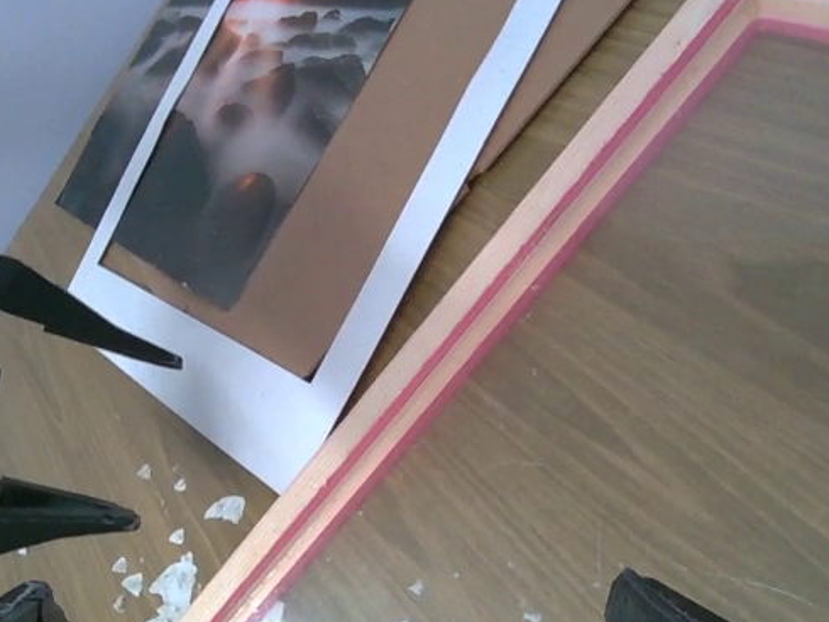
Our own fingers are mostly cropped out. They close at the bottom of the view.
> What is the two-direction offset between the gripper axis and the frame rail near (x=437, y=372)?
Move 0.039 m right and 0.037 m down.
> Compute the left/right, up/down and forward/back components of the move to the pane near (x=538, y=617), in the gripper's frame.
Go 0.066 m right, 0.092 m down and 0.091 m forward.
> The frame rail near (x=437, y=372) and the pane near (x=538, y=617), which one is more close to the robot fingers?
The pane is the nearer one.
